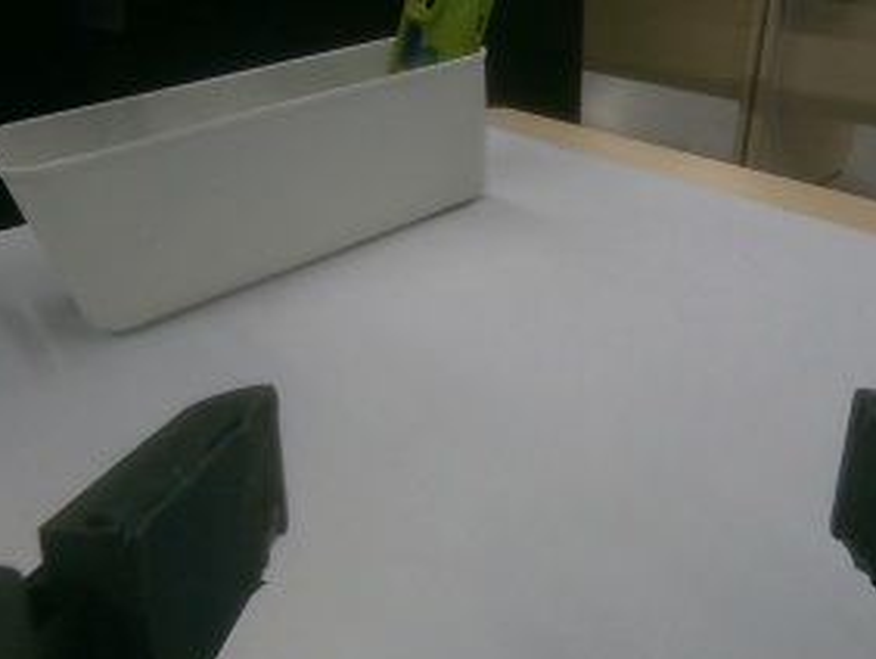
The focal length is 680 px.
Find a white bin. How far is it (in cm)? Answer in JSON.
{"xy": [187, 188], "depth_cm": 33.9}
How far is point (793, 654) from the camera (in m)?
0.195
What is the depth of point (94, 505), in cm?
6.7
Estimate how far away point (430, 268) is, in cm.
39.6
